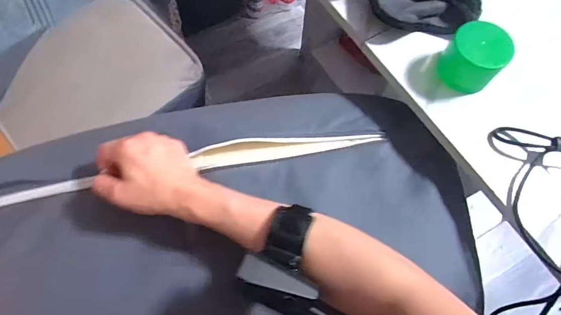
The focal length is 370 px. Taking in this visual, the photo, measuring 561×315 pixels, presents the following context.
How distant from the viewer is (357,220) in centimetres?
41.5

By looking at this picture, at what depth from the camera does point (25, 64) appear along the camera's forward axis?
23.03 inches

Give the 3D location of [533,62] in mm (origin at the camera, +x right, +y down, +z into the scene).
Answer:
(352, -132, 518)

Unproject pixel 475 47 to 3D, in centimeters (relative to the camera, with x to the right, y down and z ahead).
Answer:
(20.4, -11.5, 38.8)

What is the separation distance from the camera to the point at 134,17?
61.4cm

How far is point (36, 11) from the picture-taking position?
0.79 metres

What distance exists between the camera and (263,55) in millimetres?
1195

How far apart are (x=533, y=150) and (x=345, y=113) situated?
0.659ft

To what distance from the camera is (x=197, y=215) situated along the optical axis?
350 millimetres

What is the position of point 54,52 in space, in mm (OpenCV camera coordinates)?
(-359, -168, 591)

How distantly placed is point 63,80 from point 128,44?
0.369 feet

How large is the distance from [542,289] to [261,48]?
1.02 metres

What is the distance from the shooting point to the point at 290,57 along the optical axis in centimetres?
123.1

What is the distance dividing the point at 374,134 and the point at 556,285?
22.7 centimetres

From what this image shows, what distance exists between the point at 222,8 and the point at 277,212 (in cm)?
106.0

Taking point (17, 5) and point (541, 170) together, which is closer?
point (541, 170)

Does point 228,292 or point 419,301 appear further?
point 228,292

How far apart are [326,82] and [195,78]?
44.3cm

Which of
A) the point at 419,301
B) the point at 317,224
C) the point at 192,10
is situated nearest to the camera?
the point at 419,301

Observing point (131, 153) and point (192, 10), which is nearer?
point (131, 153)

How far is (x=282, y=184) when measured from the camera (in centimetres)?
42.3

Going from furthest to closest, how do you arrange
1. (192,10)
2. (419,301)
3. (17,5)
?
(192,10), (17,5), (419,301)

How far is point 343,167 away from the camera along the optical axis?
0.43m
